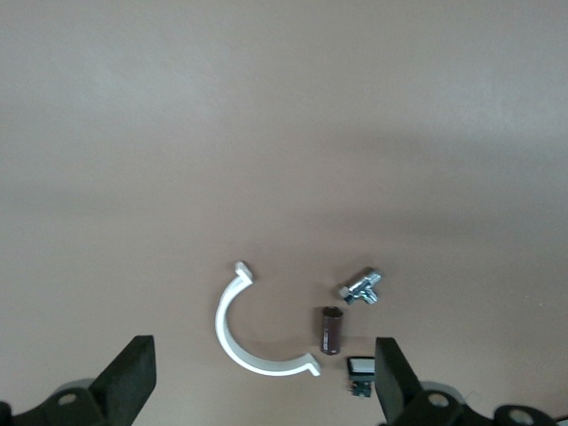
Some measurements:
**Looking at this photo, is point (49, 306) or point (149, 10) farther from where the picture was taken?**
I think point (49, 306).

**Which object lies further away from the lens, point (398, 97) or point (539, 313)?**
The farther one is point (539, 313).

**What is the distance between the camera and point (512, 45)? (in centimetres) Round it.**
Around 44 centimeters.

**What's the camera's distance to point (257, 77)? (in centimetres) Round it.**
About 45 centimeters.

**I need to know if point (47, 276) is closer than 86 centimeters to the camera. (Y/N)**
Y.

**What's the spatial distance between point (539, 313) and point (257, 77)? (in centimetres) Round it.**
I'd say 51 centimeters.

